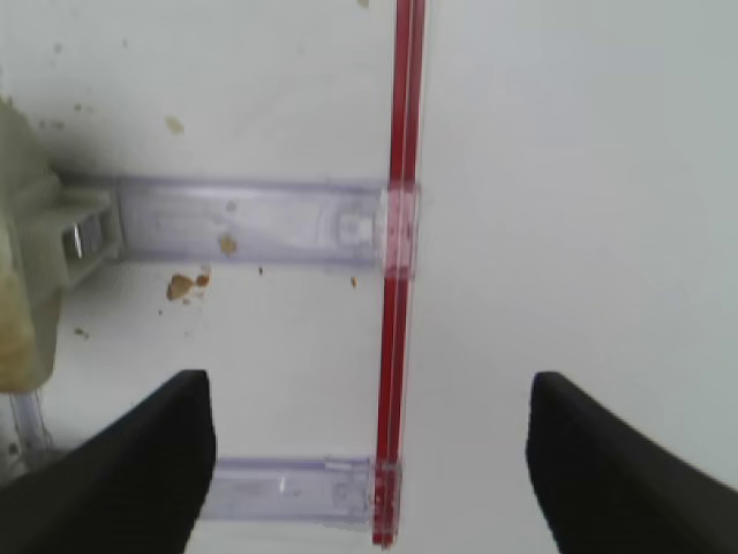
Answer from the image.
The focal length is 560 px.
Pixel (x=121, y=384) sits 255 millimetres from the camera.
The picture puts pixel (x=546, y=230) at a depth of 229 millimetres.
Measured from the camera, pixel (x=669, y=100) is 211 millimetres away.
The distance from pixel (x=121, y=384) to pixel (x=654, y=150) is 245 millimetres.
Of pixel (x=654, y=150) and pixel (x=638, y=359), the lower depth value goes to pixel (x=654, y=150).
Pixel (x=479, y=510) sits 282 millimetres from the camera.
